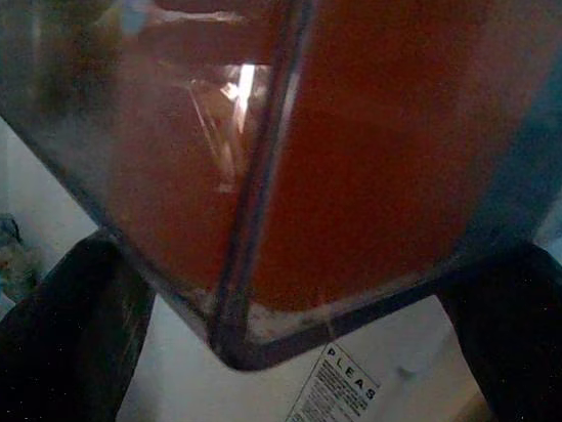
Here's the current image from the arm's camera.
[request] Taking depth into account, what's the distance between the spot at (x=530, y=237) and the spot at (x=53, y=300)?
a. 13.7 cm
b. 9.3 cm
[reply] b
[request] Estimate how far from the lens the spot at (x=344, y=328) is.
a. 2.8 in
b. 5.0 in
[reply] a
